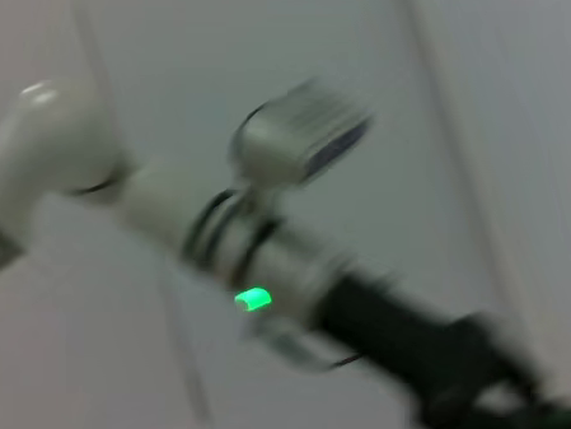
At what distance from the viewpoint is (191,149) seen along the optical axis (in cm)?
85.4

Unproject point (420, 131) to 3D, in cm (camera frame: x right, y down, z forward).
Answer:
(15.9, -9.8, 91.9)

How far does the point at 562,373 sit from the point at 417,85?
0.364m

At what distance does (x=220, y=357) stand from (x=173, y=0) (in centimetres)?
40.0

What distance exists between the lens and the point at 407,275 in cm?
89.7

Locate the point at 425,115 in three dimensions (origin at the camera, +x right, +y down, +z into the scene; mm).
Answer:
(166, -118, 922)

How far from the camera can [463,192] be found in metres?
0.922

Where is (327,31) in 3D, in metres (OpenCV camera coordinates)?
(0.049, -0.214, 0.902)

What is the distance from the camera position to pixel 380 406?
0.870 m

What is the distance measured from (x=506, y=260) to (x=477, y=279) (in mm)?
40

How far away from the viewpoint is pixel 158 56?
0.854 meters

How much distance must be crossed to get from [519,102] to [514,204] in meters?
0.115

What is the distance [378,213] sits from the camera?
89.7cm

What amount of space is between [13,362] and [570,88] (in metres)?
0.622

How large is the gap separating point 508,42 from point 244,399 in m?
0.471

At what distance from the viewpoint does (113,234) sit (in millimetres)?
822

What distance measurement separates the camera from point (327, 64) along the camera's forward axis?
35.40 inches

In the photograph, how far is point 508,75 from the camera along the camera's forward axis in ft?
2.725
